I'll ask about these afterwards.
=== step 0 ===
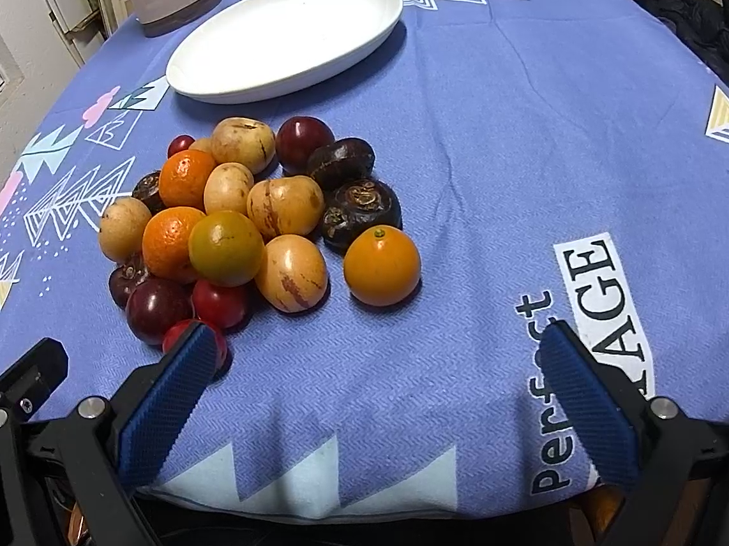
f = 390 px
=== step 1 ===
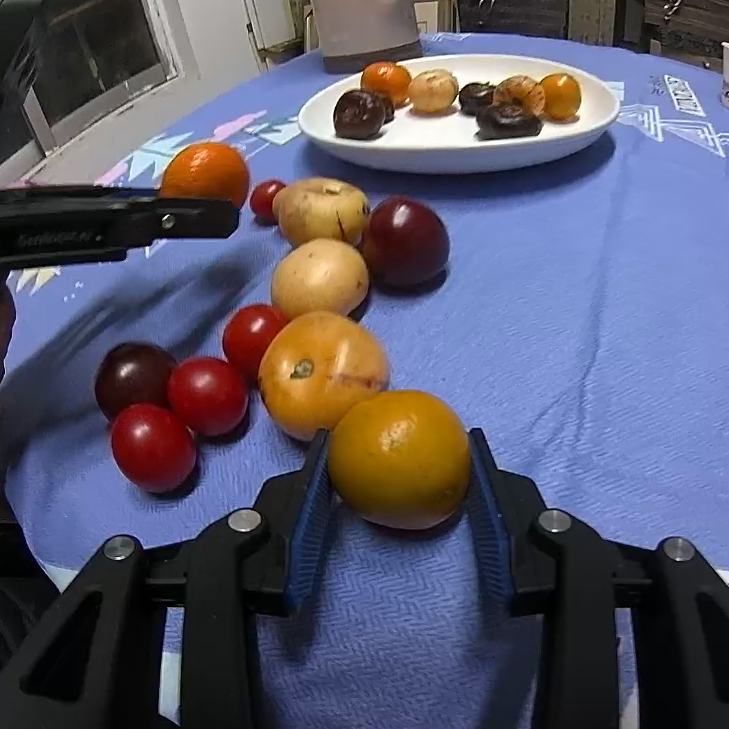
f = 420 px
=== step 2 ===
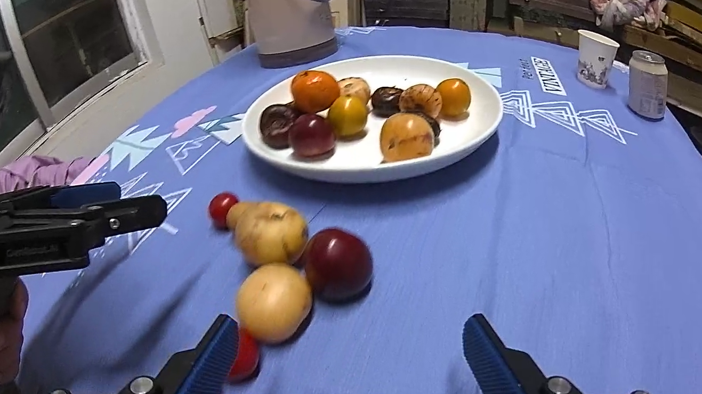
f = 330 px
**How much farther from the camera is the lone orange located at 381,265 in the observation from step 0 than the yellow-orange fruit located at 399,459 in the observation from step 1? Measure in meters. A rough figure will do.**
0.08 meters

